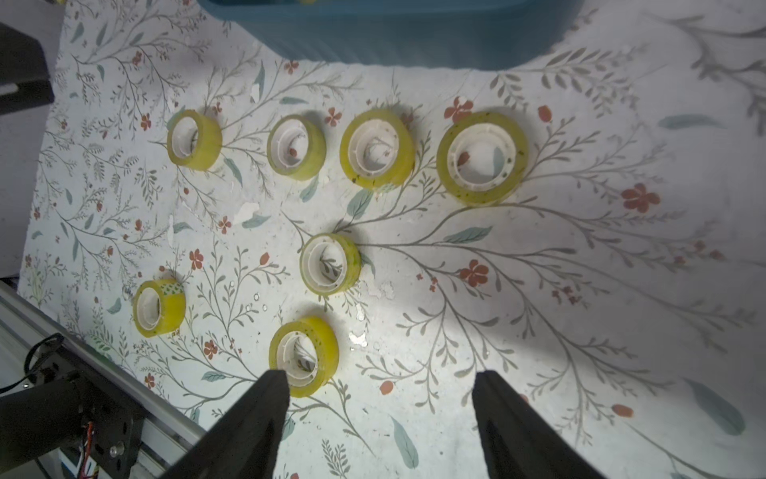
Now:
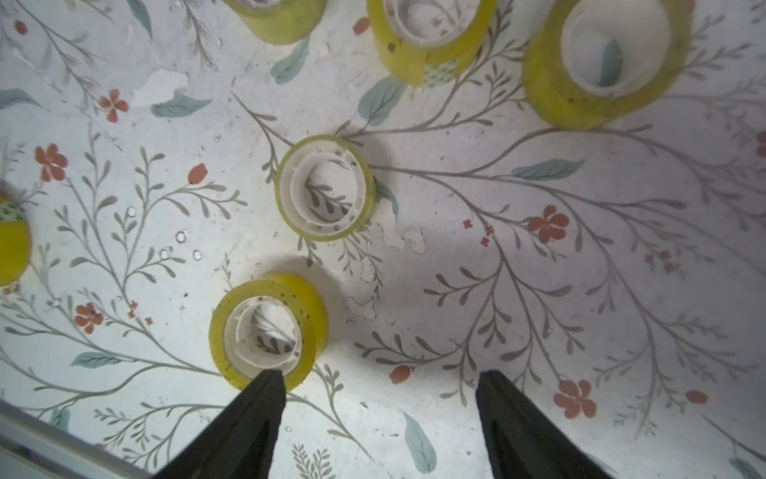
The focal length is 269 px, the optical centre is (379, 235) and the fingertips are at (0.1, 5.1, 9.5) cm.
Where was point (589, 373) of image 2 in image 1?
[524, 387]
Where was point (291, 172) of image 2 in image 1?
[307, 255]
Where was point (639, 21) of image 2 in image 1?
[499, 139]
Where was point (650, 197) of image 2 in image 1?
[546, 247]
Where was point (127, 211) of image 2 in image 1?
[230, 283]
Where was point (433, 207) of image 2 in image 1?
[396, 267]
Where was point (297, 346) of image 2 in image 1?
[316, 364]
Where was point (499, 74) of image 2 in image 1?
[427, 178]
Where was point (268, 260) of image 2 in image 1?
[302, 308]
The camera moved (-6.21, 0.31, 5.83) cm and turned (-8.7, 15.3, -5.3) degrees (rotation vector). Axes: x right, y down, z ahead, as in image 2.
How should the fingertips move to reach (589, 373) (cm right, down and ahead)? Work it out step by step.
In image 1: (524, 387)
Lens distortion: small
With the camera's turn undone = (524, 387) rotated by (8.7, -15.3, 5.3) degrees = (425, 334)
Parallax in x = 425 - 589 = -164 px
Pixels from centre = 425 - 379 = 46 px
Depth = (focal length * move right - pixels from centre * move ahead) / parallax = (269 * (-6.21) - 46 * 5.83) / (-164) = (-1670.49 - 268.18) / (-164) = -1938.67 / (-164) = 11.8 cm
Right of the camera ~ 9.2 cm
Down from the camera ~ 5.7 cm
From the fingertips = (right, down, depth) - fingertips = (9.2, 5.7, 11.8) - (0.1, 5.1, 9.5) = (9.1, 0.6, 2.3) cm
Between the fingers? no
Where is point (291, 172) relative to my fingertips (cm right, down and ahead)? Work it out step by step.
In image 1: (307, 255)
Lens distortion: small
With the camera's turn undone = (307, 255) rotated by (8.7, -15.3, 5.3) degrees = (222, 203)
Parallax in x = 222 - 291 = -69 px
Pixels from centre = 222 - 379 = -157 px
Depth = (focal length * move right - pixels from centre * move ahead) / parallax = (269 * (-6.21) - (-157) * 5.83) / (-69) = (-1670.49 - (-915.31)) / (-69) = -755.18 / (-69) = 10.9 cm
Right of the camera ~ -3.6 cm
Down from the camera ~ -2.4 cm
From the fingertips = (right, down, depth) - fingertips = (-3.6, -2.4, 10.9) - (0.1, 5.1, 9.5) = (-3.7, -7.5, 1.4) cm
Between the fingers? no
